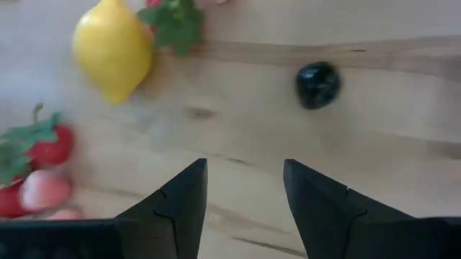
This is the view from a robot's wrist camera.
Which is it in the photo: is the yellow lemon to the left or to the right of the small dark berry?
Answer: left
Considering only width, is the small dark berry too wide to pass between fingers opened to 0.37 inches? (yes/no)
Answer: Yes.
